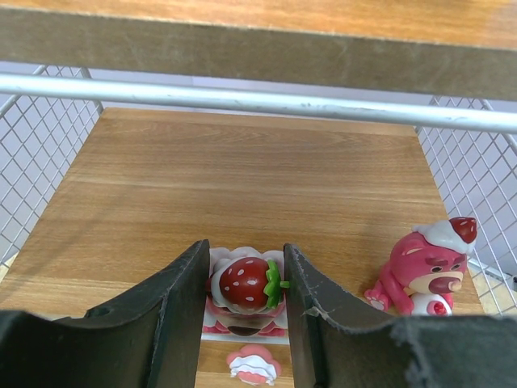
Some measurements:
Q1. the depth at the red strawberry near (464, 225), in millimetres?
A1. 145

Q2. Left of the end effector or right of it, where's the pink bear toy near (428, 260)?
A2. right

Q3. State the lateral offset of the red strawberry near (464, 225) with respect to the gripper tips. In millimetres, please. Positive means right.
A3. 102

